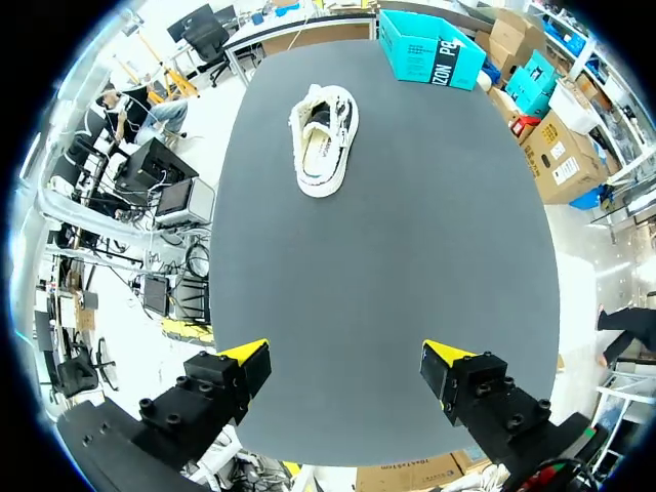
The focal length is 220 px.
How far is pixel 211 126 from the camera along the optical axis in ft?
4.954

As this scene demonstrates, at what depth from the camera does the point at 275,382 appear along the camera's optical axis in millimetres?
304

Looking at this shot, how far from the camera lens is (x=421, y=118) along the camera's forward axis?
0.370 m

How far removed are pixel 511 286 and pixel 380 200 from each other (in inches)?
11.16

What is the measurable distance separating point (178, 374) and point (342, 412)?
5.141 ft

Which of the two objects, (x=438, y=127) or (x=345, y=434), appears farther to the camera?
(x=438, y=127)

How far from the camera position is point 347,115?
0.328 meters

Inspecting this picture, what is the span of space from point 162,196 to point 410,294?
1.412 meters

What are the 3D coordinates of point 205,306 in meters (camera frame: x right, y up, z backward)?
(-0.767, -0.260, -1.018)

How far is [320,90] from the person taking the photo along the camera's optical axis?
30.3 cm

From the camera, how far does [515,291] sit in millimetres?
293

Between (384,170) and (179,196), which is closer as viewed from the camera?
(384,170)

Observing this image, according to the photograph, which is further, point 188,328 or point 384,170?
point 188,328

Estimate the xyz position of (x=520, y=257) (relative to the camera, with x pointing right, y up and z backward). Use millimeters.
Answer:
(333, 6, -302)

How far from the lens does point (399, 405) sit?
11.00 inches

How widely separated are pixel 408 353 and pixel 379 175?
0.966 ft

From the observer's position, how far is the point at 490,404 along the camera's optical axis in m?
0.045

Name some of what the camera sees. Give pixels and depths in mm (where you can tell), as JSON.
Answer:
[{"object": "shoe", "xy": [323, 139], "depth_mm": 346}, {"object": "teal shoebox", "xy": [431, 49]}]
